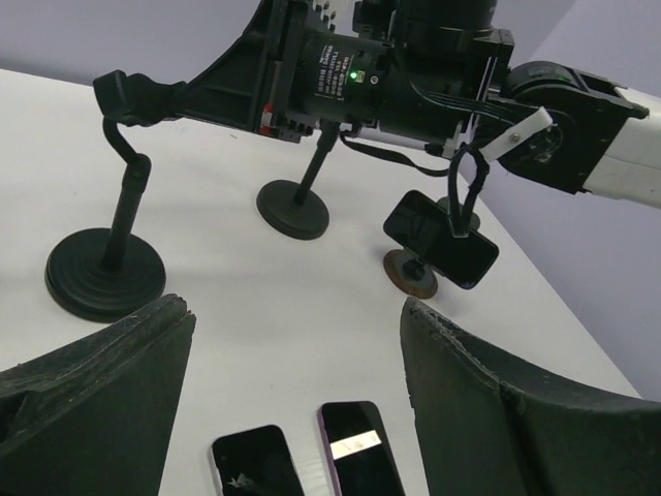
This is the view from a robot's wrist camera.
Prompt: How much further from the camera does point (x=211, y=197) appear to be than point (x=433, y=353)?
Options: 0.493 metres | 0.053 metres | 0.111 metres | 0.234 metres
Response: 0.493 metres

Prompt: how far away is point (x=433, y=353) from point (x=263, y=402)
Options: 0.360 metres | 0.703 metres
Response: 0.360 metres

Prompt: Give me the depth of point (x=263, y=402).
Options: 0.252 metres | 0.086 metres | 0.147 metres | 0.432 metres
Response: 0.432 metres

Prompt: What's the distance from my viewpoint to point (x=249, y=267)?
Options: 0.219 metres | 0.863 metres | 0.546 metres | 0.346 metres
Response: 0.546 metres

Prompt: What's farther from the viewpoint: point (x=117, y=291) or point (x=561, y=37)?
Options: point (x=561, y=37) | point (x=117, y=291)
Response: point (x=561, y=37)

